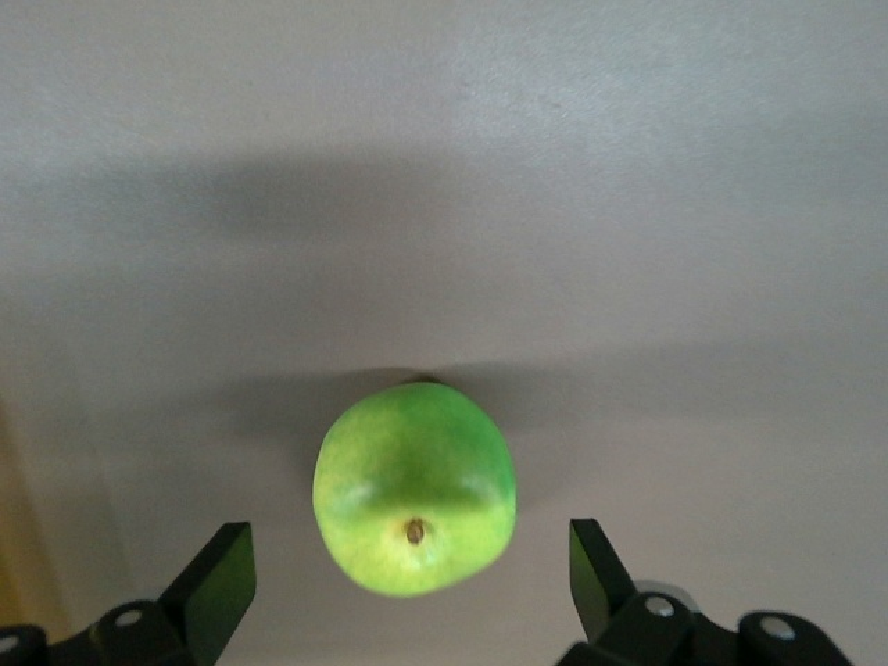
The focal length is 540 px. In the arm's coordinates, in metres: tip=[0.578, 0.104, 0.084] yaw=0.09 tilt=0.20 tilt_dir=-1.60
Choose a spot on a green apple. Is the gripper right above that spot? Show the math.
Green apple: at (414, 472)
Going straight down, the gripper lands at: (416, 488)
Error right in the image ≈ -0.002 m
Error up in the image ≈ 0.004 m
Image right, in the arm's axes = (cos(yaw), sin(yaw)) = (cos(0.09), sin(0.09)) = (0.996, 0.090)
Image up, in the arm's axes = (-sin(yaw), cos(yaw)) = (-0.090, 0.996)
Move = error right × image right + error up × image up = -0.002 × (0.996, 0.090) + 0.004 × (-0.090, 0.996) = (-0.002, 0.004) m
Goal = tip + move = (0.578, 0.104) + (-0.002, 0.004) = (0.576, 0.108) m
Distance to move = √((-0.002)² + 0.004²) = 0.004 m
Lined up (within 0.02 m)? 0.004 < 0.02, so yes
